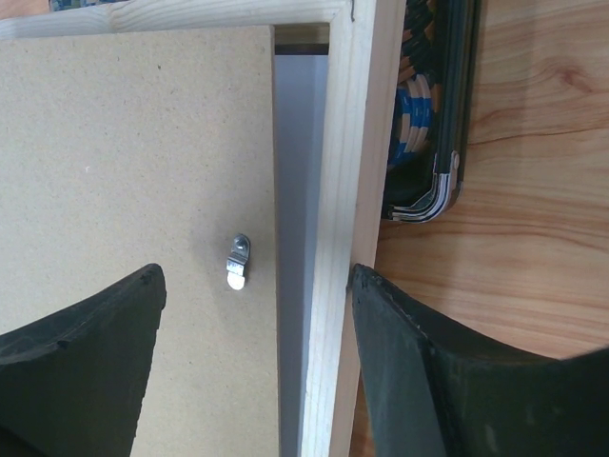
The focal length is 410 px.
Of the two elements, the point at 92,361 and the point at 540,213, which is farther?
the point at 540,213

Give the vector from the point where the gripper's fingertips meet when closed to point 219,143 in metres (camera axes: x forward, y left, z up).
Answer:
(0.003, 0.013, 0.049)

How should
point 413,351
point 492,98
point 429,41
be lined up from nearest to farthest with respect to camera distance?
point 413,351 < point 429,41 < point 492,98

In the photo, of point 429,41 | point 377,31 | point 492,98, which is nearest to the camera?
point 377,31

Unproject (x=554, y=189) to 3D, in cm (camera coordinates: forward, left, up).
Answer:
(16.2, -9.4, 1.5)

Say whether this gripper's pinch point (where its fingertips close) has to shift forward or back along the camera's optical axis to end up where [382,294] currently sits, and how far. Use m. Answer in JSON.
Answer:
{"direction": "back", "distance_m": 0.035}

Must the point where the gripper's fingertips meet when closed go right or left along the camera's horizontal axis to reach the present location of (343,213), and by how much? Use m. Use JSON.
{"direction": "right", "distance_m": 0.032}

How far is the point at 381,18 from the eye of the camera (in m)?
0.124

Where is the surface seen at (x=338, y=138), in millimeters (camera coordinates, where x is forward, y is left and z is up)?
(134, -11, 29)

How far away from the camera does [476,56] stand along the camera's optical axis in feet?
0.553

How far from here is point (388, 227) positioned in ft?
0.665

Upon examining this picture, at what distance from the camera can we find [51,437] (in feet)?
0.236

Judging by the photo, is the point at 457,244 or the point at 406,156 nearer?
the point at 406,156

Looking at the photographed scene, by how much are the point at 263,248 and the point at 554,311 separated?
0.385 ft

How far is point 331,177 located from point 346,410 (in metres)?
0.102

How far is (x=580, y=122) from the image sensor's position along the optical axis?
15.4 centimetres

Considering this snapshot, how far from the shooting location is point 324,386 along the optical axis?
0.536 ft

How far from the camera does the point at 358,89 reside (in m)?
0.128

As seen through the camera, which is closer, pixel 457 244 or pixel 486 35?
pixel 486 35

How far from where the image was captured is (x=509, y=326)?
0.179 metres

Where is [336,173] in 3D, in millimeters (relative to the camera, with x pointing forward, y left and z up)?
(138, -10, 18)

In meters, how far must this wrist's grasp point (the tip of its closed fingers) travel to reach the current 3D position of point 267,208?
0.025

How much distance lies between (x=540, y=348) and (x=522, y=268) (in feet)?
0.110

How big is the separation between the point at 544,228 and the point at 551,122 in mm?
40

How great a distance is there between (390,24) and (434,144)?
4.5 cm

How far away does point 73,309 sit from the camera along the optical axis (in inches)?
3.77

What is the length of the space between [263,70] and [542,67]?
104 millimetres
